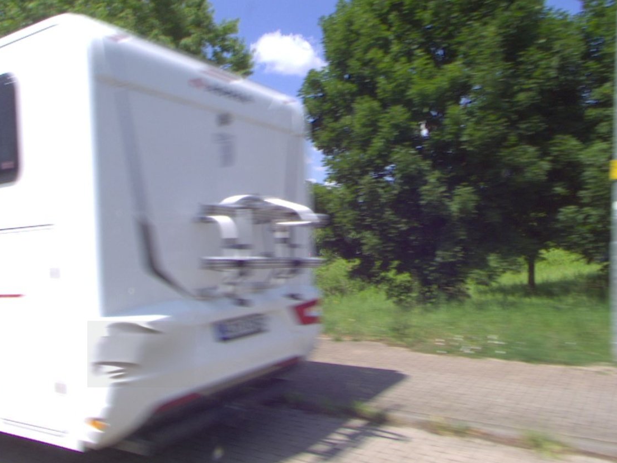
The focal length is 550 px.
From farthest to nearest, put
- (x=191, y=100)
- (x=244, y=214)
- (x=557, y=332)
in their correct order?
1. (x=557, y=332)
2. (x=191, y=100)
3. (x=244, y=214)

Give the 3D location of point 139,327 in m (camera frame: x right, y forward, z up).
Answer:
(-0.94, 3.00, -0.51)

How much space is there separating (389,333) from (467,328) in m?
1.13

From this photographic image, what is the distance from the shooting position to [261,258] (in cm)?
362

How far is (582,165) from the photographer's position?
11.7 metres

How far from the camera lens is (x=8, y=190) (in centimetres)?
329

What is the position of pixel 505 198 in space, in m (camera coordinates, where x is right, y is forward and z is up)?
(4.26, 11.97, 0.68)

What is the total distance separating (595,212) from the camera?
11.4 metres

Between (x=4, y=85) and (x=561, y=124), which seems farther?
(x=561, y=124)

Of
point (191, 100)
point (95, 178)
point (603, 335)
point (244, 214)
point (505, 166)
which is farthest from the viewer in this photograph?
point (505, 166)

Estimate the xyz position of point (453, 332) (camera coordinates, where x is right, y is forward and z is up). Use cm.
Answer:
(199, 753, -134)

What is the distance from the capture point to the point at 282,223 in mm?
3650

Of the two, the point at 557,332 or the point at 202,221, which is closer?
the point at 202,221

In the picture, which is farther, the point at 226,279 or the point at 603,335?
the point at 603,335

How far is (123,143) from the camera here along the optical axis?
10.3 feet

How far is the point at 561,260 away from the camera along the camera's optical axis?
42619 mm

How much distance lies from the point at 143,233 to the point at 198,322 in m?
0.64

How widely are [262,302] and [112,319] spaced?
1266 millimetres

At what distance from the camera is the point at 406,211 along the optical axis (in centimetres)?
1220

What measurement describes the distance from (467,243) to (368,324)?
4745mm

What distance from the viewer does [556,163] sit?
38.7 feet

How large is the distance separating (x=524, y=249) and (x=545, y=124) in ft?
8.87

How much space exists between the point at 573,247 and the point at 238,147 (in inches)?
390
